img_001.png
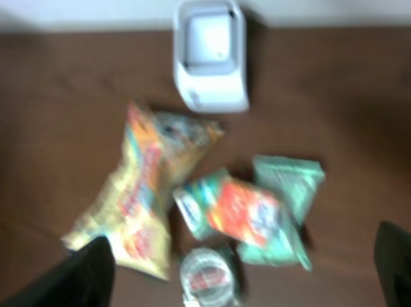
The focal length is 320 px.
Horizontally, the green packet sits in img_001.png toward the right.
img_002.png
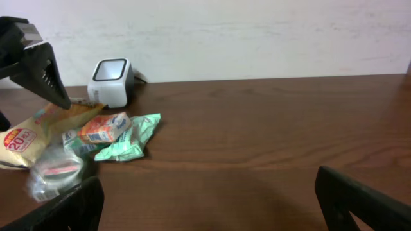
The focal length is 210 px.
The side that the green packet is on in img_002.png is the left.
